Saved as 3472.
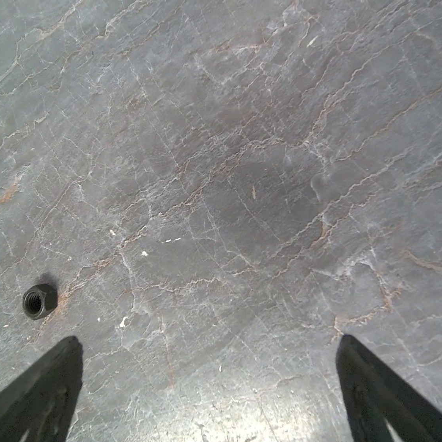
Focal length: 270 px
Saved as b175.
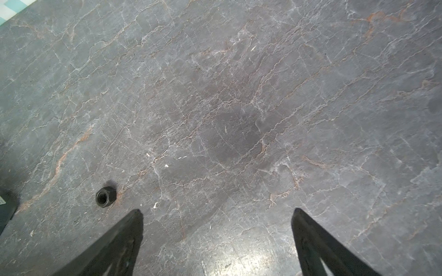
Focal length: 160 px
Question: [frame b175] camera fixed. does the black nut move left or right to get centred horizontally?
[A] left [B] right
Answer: B

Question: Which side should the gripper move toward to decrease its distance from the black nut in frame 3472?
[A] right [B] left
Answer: B

